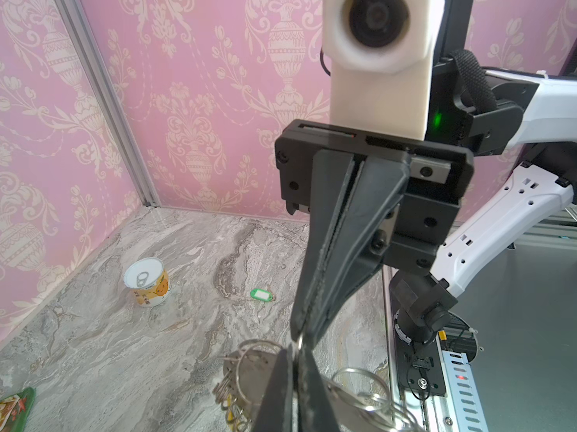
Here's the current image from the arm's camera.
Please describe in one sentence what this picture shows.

A robot arm with a dark gripper is positioned over a grey, veined tabletop holding a small can, a green-tagged item and a beaded object, with patterned panels behind it.

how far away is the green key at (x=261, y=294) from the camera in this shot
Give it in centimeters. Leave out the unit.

56.3

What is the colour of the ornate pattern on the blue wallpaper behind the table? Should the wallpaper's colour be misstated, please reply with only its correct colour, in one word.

Pink.

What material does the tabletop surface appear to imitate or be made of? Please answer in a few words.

Marble or marble-patterned material.

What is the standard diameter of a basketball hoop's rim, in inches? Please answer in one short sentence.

A standard basketball rim is 18 inches in diameter.

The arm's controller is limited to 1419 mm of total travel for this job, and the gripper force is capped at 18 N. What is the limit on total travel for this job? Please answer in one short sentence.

The total travel is limited to 1419 mm.

